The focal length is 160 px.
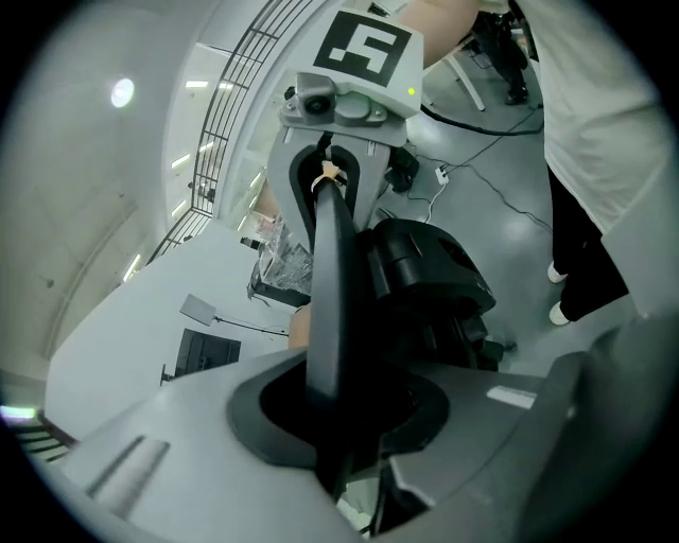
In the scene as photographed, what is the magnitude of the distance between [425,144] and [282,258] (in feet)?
7.13

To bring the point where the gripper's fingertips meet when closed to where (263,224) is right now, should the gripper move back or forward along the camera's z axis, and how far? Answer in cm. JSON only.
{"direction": "forward", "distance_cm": 132.6}

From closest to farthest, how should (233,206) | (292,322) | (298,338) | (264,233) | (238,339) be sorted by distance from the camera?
(298,338) → (292,322) → (264,233) → (238,339) → (233,206)

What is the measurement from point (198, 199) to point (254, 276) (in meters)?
4.77

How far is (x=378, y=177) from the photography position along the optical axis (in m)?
0.13

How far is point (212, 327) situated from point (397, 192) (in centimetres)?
283.8

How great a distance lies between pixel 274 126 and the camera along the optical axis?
11.542 feet

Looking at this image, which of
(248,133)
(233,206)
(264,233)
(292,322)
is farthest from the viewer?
(233,206)

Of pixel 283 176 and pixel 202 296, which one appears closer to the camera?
pixel 283 176

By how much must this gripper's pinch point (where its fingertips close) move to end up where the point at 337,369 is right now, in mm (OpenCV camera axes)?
(-9, -7, -45)

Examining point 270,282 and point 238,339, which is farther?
point 238,339

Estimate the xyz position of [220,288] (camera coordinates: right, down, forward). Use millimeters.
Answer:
(-1742, 339, 2010)

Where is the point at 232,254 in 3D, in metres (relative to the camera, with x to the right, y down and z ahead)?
(-1.891, -0.212, 2.534)

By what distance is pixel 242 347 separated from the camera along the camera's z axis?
1.70 m

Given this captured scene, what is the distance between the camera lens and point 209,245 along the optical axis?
2.36 m

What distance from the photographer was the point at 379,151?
11.7 cm

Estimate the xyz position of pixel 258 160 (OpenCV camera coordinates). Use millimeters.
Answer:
(-2030, -2648, 3333)

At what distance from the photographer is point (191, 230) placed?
12.762 ft

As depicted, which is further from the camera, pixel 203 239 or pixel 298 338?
pixel 203 239

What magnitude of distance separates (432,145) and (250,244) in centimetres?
235.8

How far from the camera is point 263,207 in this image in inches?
349.30

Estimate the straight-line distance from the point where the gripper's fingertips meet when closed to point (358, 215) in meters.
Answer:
0.10

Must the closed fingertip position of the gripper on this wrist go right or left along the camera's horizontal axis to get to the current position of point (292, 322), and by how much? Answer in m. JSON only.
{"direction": "left", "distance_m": 0.379}

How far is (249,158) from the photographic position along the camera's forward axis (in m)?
3.25

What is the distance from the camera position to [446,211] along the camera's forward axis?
1201 mm

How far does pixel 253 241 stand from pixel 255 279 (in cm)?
57.4

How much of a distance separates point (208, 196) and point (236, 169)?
1.67 meters
